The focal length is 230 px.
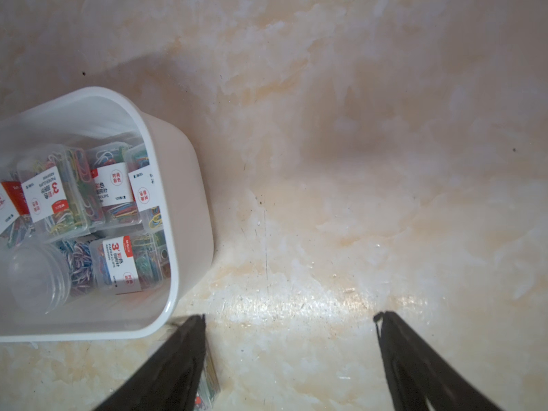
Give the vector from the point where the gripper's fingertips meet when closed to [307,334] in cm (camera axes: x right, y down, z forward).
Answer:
(2.3, 5.7, 10.8)

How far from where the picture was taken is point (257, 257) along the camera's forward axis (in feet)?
0.692

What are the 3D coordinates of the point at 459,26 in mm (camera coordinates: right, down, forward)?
(127, -114, 147)

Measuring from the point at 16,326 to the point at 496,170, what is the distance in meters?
0.410

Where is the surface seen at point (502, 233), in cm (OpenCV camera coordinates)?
(16.1, 1.9, 15.1)

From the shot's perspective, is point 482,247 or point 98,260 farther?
point 98,260

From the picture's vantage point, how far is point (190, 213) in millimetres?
181

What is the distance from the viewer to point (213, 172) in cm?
21.5

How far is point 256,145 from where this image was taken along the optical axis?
20.0cm

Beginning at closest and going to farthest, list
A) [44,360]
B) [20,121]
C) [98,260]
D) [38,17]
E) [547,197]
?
[547,197]
[20,121]
[98,260]
[38,17]
[44,360]

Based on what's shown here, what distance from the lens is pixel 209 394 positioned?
0.733 ft

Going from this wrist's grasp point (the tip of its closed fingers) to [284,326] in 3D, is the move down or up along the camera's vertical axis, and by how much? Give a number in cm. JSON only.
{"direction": "down", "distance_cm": 5.3}

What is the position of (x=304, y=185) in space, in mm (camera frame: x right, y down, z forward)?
(26, -16, 191)

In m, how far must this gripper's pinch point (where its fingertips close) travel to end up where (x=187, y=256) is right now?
0.101

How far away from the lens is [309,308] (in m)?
0.201

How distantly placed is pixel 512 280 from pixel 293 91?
208 mm

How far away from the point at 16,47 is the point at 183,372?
1.261 ft

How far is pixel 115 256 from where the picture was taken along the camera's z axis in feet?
0.731

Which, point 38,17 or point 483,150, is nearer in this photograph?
point 483,150

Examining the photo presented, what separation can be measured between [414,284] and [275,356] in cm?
13.7

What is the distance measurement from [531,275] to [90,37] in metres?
0.426

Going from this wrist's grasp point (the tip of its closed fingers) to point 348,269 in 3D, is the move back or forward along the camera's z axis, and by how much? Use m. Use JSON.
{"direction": "forward", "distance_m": 0.091}

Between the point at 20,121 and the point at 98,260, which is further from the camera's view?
the point at 98,260

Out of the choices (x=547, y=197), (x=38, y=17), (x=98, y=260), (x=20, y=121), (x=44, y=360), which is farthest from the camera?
(x=44, y=360)

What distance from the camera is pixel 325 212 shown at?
0.616ft

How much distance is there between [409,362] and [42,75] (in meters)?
0.397

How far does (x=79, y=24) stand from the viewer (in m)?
0.245
